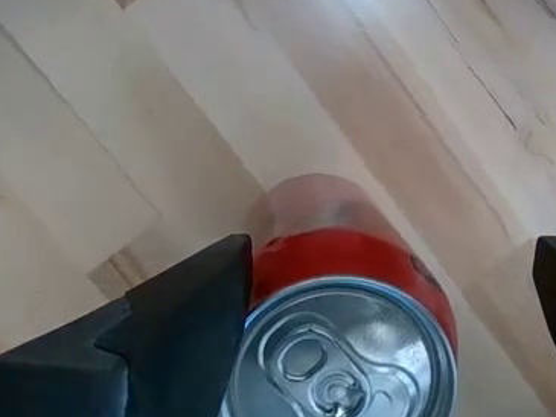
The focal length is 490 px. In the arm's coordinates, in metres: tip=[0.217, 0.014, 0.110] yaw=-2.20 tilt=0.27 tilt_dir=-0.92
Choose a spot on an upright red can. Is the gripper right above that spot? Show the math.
Upright red can: pixel (343, 338)
Where the gripper would land: (394, 256)
Offset right in the picture ~ -0.012 m
Offset up in the picture ~ -0.016 m
Picture right, in the arm's axes = (cos(yaw), sin(yaw)) = (cos(-2.20), sin(-2.20)) = (-0.589, -0.808)
Picture up, in the arm's axes = (-sin(yaw), cos(yaw)) = (0.808, -0.589)
Move = offset right * picture right + offset up * picture up = -0.012 * (-0.589, -0.808) + (-0.016) * (0.808, -0.589) = (-0.006, 0.019) m
Goal = tip + move = (0.217, 0.014) + (-0.006, 0.019) = (0.211, 0.033) m
Distance to move = sqrt((-0.006)**2 + 0.019**2) = 0.01992 m
Lined up (within 0.02 m)? 0.01992 < 0.02, so yes
